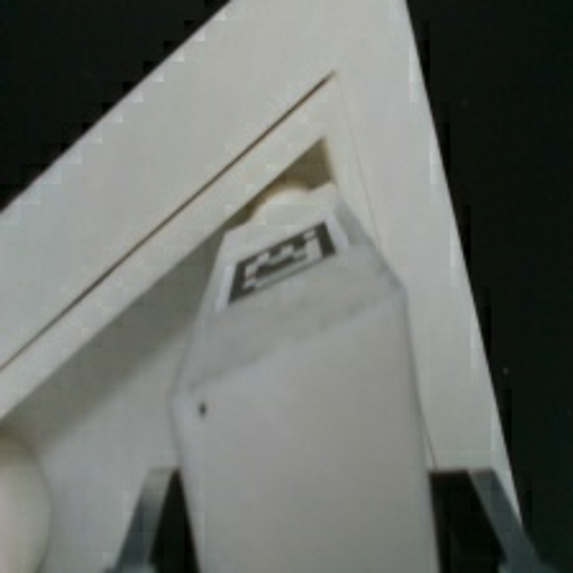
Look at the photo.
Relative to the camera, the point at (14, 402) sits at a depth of 115 millimeters.
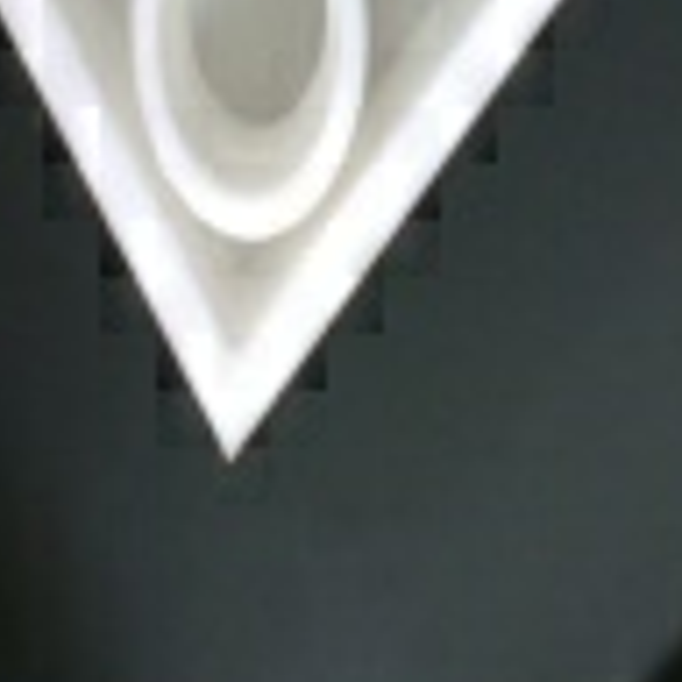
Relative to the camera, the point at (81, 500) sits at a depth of 197 millimeters.
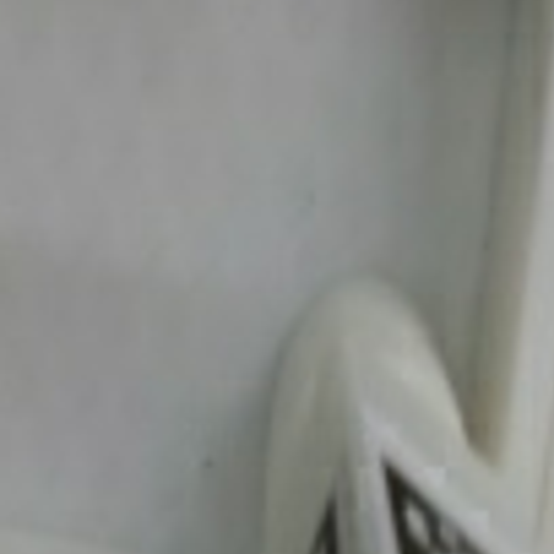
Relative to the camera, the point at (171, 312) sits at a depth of 151 millimeters.
